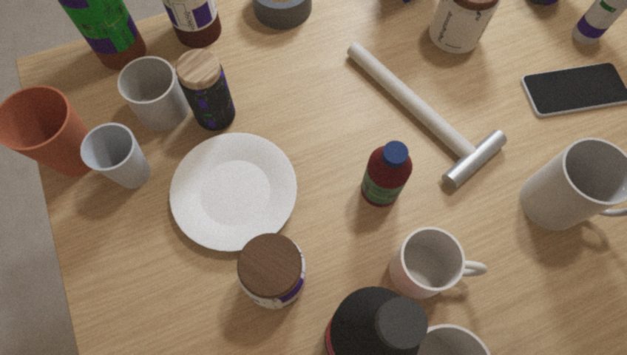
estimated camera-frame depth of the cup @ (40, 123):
59cm.
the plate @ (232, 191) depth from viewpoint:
61cm.
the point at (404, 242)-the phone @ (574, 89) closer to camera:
The point at (404, 242).
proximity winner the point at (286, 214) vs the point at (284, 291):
The point at (284, 291).
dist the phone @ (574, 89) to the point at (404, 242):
41cm.
